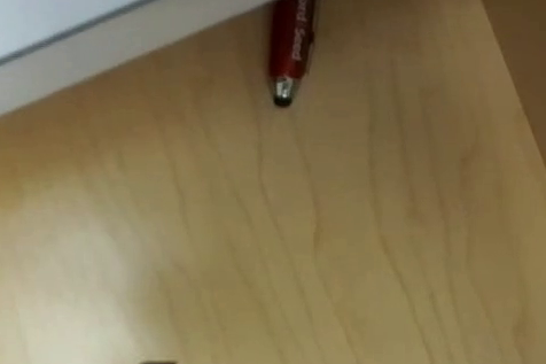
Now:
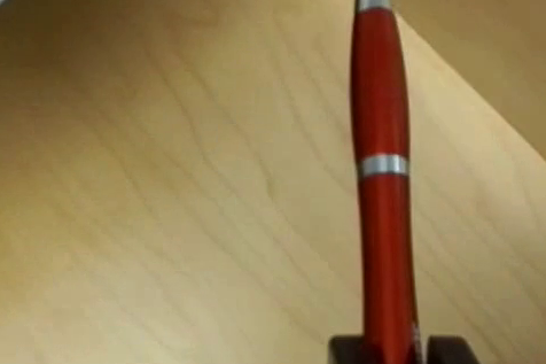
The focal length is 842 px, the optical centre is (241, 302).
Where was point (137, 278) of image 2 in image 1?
[146, 284]
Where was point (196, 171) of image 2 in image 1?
[246, 193]
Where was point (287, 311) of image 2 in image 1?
out of view
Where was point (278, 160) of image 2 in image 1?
[334, 210]
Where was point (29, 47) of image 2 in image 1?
out of view
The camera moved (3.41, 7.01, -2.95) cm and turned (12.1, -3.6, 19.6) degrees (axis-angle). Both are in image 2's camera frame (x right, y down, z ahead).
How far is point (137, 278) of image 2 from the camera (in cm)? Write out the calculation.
Same point in image 1: (146, 284)
Lens distortion: small
With the camera's turn undone = (146, 284) rotated by (-12.1, 3.6, -19.6) degrees = (227, 485)
Parallax in y = 485 - 278 = 207 px
Pixels from centre = 485 - 302 = 183 px
Depth = (focal length * move down - pixels from centre * move ahead) / parallax = (842 * 7.01 - 183 * (-2.95)) / 207 = (5902.42 - (-539.85)) / 207 = 6442.27 / 207 = 31.1 cm
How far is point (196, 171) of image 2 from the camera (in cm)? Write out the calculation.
Same point in image 1: (246, 193)
Lens distortion: small
With the camera's turn undone = (246, 193) rotated by (-12.1, 3.6, -19.6) degrees = (291, 364)
Parallax in y = 364 - 171 = 193 px
Pixels from centre = 364 - 302 = 62 px
Depth = (focal length * move down - pixels from centre * move ahead) / parallax = (842 * 7.01 - 62 * (-2.95)) / 193 = (5902.42 - (-182.9)) / 193 = 6085.32 / 193 = 31.5 cm
